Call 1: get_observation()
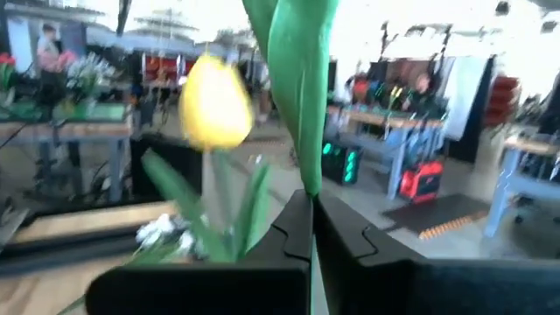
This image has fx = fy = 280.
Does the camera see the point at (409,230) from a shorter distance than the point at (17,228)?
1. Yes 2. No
2
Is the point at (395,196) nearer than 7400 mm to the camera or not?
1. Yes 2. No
1
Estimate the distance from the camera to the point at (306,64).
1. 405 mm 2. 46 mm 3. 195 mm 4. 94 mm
4
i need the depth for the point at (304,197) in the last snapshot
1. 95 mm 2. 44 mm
1
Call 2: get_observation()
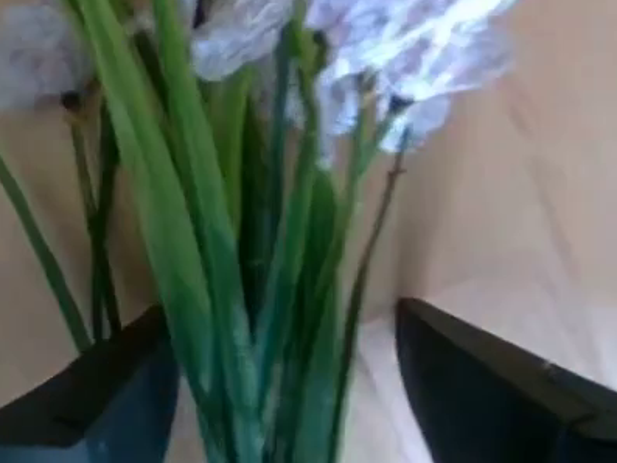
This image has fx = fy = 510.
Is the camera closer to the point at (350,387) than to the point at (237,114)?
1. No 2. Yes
1
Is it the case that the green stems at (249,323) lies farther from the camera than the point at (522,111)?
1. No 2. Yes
1
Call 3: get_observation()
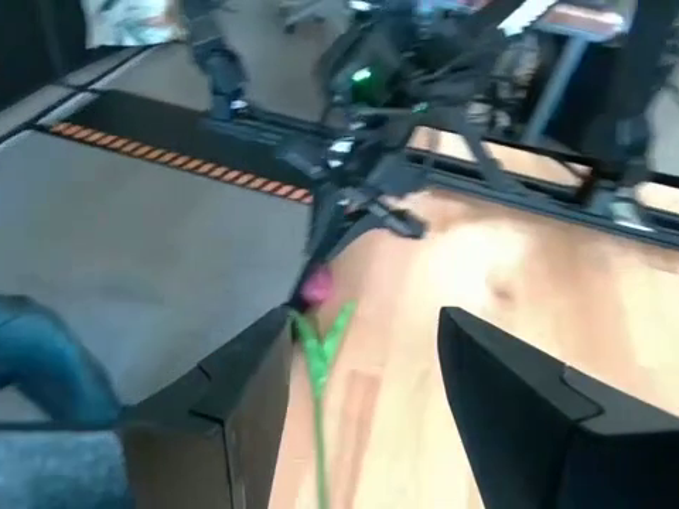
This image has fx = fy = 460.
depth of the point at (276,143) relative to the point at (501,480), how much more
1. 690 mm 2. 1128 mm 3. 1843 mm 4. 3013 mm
1
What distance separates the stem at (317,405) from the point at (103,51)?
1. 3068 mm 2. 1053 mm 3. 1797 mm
1
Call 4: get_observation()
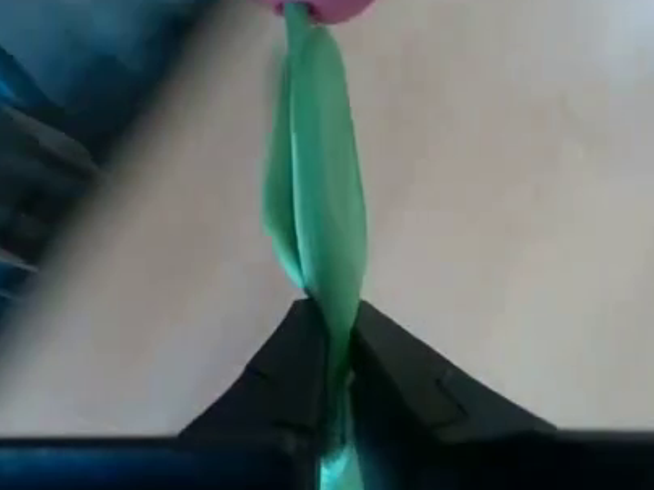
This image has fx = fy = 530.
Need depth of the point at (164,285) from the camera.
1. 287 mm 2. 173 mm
2
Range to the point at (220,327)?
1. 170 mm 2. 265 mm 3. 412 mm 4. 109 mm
1
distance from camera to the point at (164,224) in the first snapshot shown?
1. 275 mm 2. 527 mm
2
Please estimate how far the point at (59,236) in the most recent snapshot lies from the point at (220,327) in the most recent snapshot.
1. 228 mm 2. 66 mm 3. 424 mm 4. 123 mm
2
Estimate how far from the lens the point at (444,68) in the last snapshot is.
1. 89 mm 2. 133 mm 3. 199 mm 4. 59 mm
3
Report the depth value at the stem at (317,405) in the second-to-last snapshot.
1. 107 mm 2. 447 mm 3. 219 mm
2
